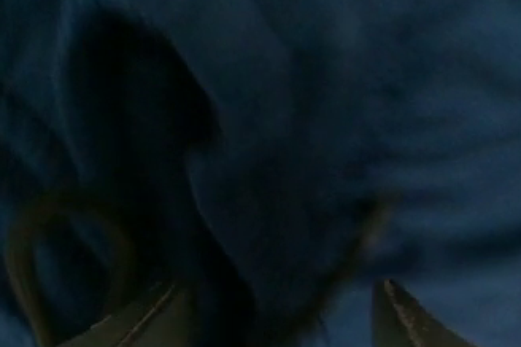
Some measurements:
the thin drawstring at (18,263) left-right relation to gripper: Left.
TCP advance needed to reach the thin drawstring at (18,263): 10 mm.
